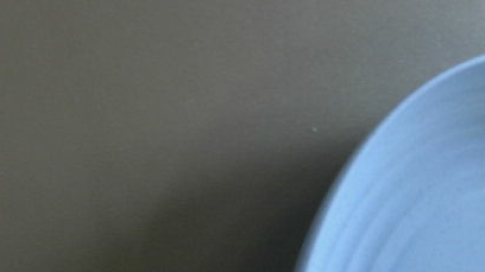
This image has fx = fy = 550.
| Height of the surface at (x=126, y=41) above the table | 0 millimeters. |
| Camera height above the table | 175 millimeters. |
